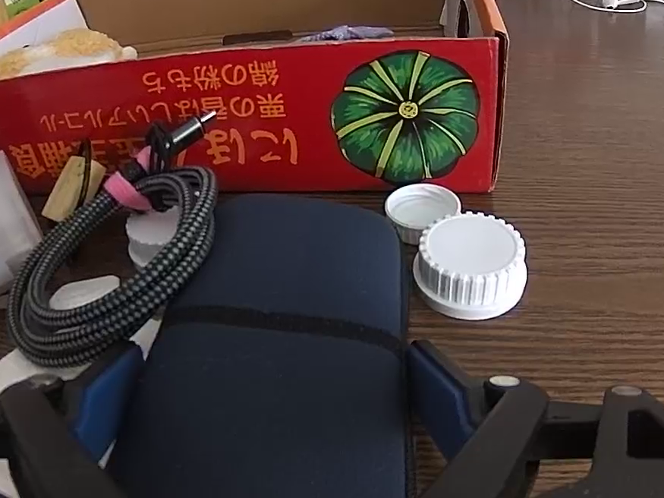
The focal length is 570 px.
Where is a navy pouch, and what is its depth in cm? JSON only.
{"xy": [271, 398], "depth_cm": 11.8}
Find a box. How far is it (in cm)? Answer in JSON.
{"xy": [406, 107], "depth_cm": 21.3}
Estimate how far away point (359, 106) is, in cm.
21.7
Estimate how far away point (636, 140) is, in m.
0.248
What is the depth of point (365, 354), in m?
0.128
